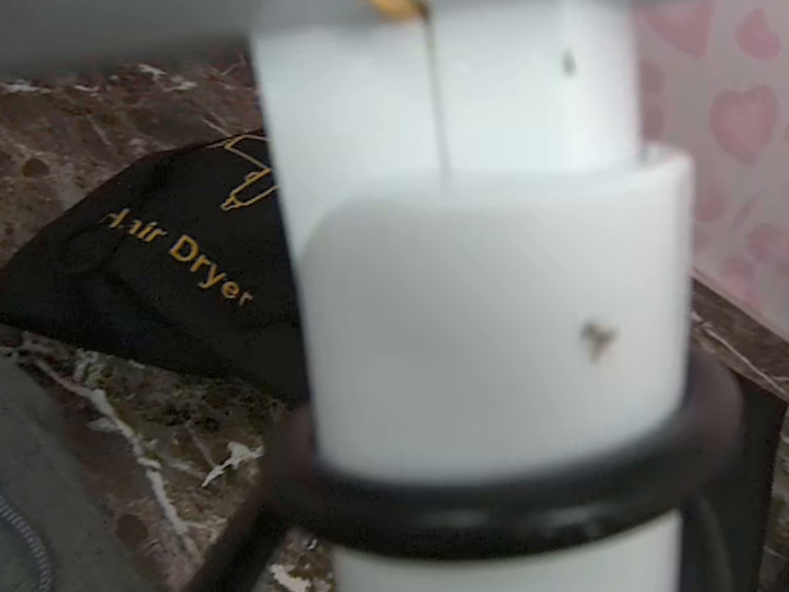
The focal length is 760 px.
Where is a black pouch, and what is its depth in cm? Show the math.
Position in the image: (158, 277)
Edges: (133, 358), (188, 147)
Apparent size = √((188 − 133)² + (358 − 147)²) = 218 px
Physical size ≈ 11.6 cm
Depth = focal length × physical size / apparent size = 760 × 11.6 / 218 = 40.4 cm
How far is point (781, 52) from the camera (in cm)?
61.1
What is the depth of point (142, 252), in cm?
38.8
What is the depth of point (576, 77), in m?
0.053
